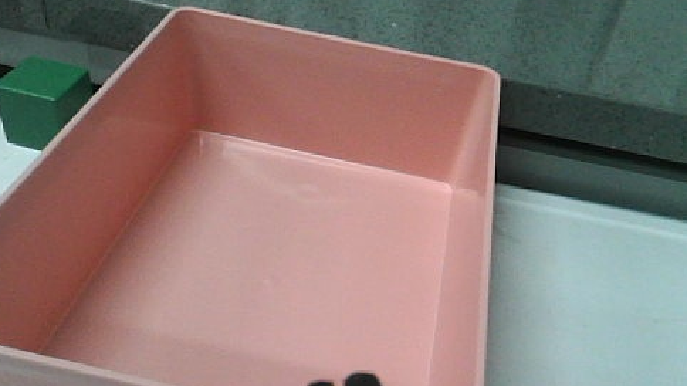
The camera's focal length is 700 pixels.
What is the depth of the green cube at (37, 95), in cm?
51.5
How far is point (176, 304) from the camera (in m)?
0.429
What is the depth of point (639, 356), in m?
0.451
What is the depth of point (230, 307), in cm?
43.3
